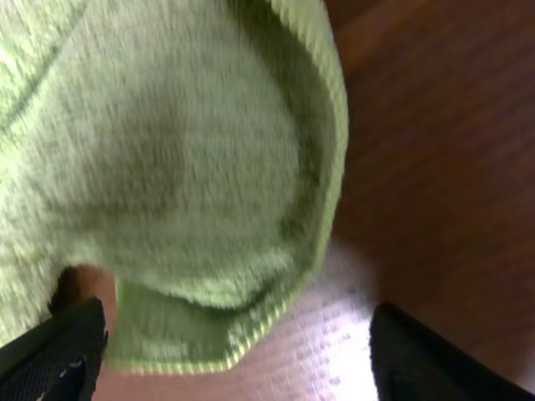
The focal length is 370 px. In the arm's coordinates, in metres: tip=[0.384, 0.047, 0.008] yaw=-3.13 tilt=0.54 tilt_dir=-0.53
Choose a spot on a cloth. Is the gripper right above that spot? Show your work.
Cloth: at (114, 122)
Spot straight below the gripper: (242, 322)
Gap right in the image ≈ -0.033 m
Gap up in the image ≈ 0.052 m
Image right, in the arm's axes = (cos(yaw), sin(yaw)) = (cos(-3.13), sin(-3.13)) = (-1.000, -0.012)
Image up, in the arm's axes = (-sin(yaw), cos(yaw)) = (0.012, -1.000)
Move = gap right · image right + gap up · image up = -0.033 · (-1.000, -0.012) + 0.052 · (0.012, -1.000) = (0.034, -0.052) m
New position = tip + move = (0.384, 0.047) + (0.034, -0.052) = (0.418, -0.005) m
Length of the move = √(0.034² + (-0.052)²) = 0.062 m
Lined up (within 0.02 m)? 0.062 ≥ 0.02, so no
